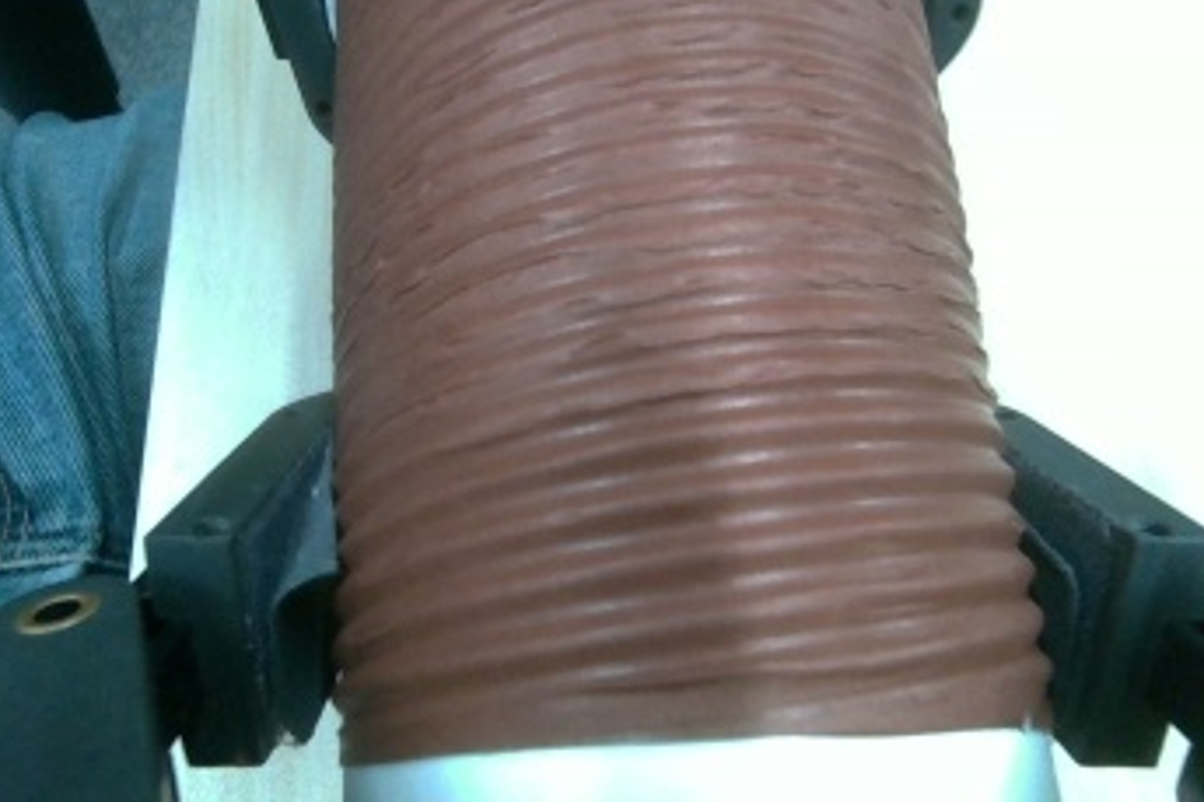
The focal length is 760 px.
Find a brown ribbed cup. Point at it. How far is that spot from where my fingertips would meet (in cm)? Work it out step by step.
Where the fingertips would meet: at (628, 426), depth ≈ 11.2 cm
Brown ribbed cup: at (677, 513), depth ≈ 5.5 cm
Forward = object depth − fingertip depth = 5.5 − 11.2 = -5.7 cm
Right of the fingertips ≈ -0.1 cm
Down from the fingertips ≈ 0.3 cm
Total distance = √(forward² + right² + down²) = √((-5.7)² + (-0.1)² + 0.3²) = 5.7 cm
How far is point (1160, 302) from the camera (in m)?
0.202
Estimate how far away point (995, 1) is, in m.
0.247
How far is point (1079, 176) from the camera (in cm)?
21.9
